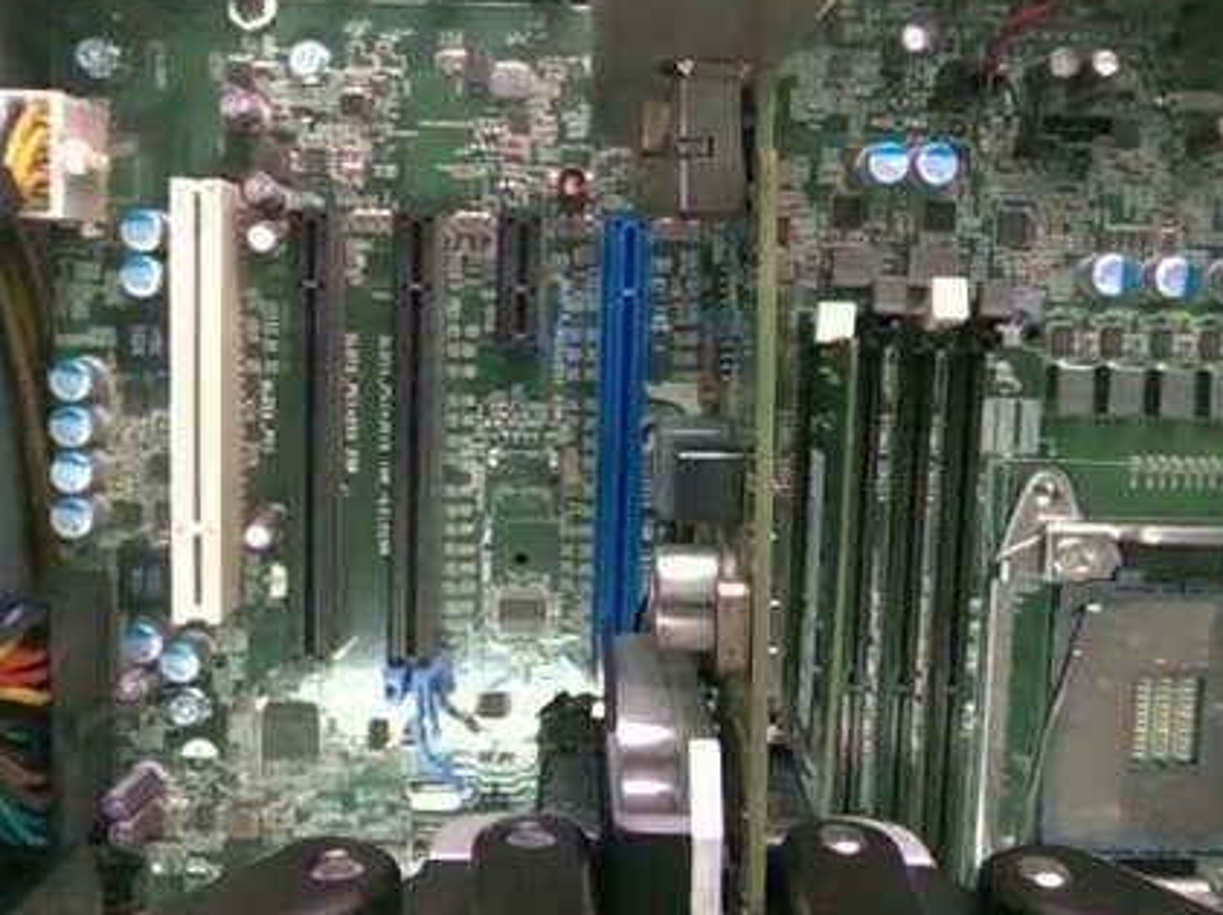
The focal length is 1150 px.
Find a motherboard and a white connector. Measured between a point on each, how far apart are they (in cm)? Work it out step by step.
Motherboard: pixel (382, 338), depth ≈ 23.0 cm
White connector: pixel (201, 265), depth ≈ 21.8 cm
Difference in the image plane ≈ 3.5 cm
Depth difference = 23.0 - 21.8 = 1.2 cm
Total distance = √(difference in the image plane² + depth difference²) = √(3.5² + 1.2²) = 3.7 cm
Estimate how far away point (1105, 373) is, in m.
0.23
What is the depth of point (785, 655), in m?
0.23
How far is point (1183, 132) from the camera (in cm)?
22.8
